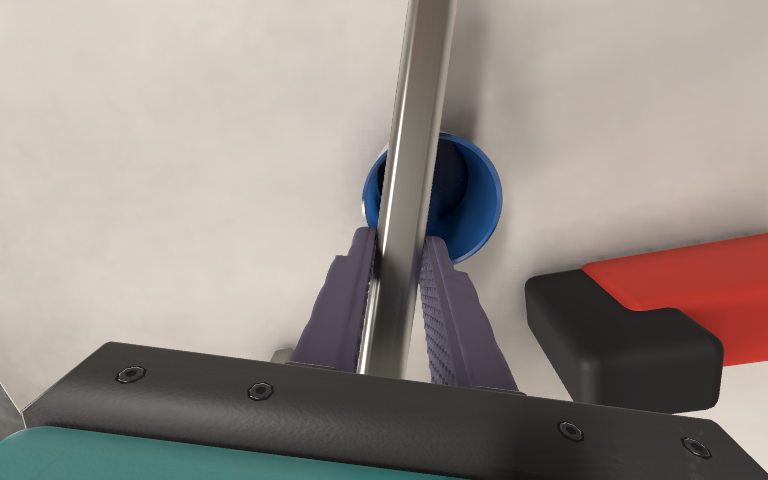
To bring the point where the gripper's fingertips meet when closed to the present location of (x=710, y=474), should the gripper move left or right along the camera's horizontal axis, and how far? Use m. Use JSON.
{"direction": "right", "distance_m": 0.049}

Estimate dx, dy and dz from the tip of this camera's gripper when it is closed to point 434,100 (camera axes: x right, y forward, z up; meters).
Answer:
(0.018, -0.017, 0.079)

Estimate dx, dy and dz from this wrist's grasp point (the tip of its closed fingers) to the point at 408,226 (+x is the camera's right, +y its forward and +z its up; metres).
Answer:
(0.005, -0.016, 0.013)

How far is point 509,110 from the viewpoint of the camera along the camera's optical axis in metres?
0.30

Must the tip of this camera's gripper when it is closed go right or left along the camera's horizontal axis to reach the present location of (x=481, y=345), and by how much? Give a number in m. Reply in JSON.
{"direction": "right", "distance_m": 0.022}

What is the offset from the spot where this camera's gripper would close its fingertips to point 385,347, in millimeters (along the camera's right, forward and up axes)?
(-7, -15, -50)

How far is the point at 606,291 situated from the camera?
298mm

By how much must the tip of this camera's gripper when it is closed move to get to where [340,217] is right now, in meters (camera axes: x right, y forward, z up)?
(-0.048, 0.133, 0.027)

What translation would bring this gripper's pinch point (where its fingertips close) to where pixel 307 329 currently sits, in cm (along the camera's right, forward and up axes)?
(-3.0, -10.1, -1.9)

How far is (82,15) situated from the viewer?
29.2 cm

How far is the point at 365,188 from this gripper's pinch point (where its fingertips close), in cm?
5.1

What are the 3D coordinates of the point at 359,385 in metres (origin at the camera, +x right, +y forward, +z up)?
(-0.005, 0.073, -0.029)

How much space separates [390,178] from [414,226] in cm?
2.8

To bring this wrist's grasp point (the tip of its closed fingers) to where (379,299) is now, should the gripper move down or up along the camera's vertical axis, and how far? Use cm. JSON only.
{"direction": "down", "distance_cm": 2.5}

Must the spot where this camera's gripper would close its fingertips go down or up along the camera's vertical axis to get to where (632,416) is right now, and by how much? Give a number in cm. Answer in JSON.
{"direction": "down", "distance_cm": 3.0}

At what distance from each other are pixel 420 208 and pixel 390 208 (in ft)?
0.05

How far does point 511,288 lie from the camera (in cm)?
36.0

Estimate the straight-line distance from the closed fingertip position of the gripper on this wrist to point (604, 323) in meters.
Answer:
0.17

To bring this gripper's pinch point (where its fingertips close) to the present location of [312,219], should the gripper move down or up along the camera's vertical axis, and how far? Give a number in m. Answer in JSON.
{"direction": "up", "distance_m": 0.025}

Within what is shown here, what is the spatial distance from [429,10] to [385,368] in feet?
0.61
